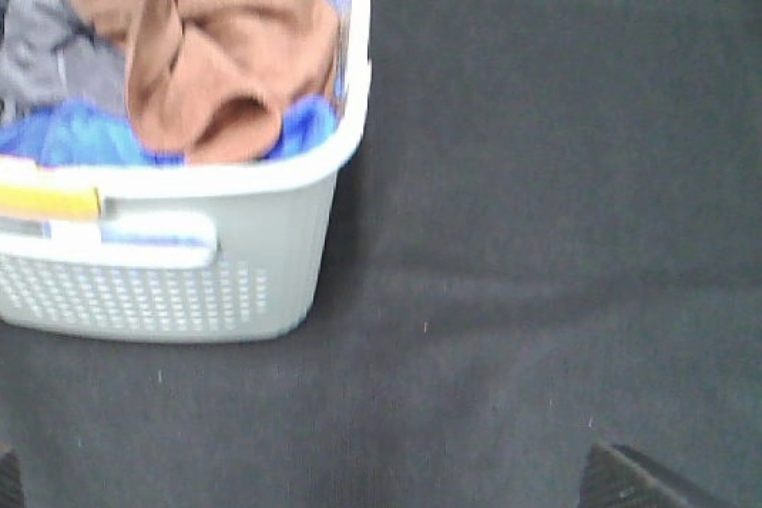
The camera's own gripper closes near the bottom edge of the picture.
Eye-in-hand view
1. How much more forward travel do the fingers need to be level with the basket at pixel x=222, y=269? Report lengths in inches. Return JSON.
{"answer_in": 10.5}
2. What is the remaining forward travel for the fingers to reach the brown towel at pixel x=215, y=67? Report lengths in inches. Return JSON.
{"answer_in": 15.7}
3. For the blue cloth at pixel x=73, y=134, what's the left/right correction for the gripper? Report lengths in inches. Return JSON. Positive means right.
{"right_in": -5.9}
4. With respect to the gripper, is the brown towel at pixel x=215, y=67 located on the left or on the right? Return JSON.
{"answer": "left"}
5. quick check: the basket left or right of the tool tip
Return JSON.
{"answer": "left"}
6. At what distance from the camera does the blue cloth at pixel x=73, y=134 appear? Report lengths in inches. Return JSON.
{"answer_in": 18.9}
